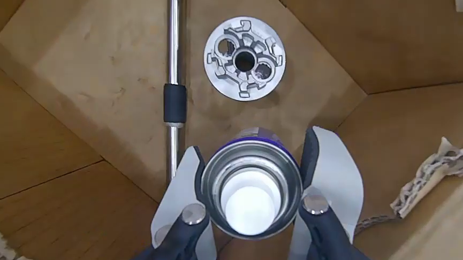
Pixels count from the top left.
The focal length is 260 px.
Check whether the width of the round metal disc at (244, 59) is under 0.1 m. yes
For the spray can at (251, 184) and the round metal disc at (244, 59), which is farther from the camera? the round metal disc
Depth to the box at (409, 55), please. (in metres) 0.157 m
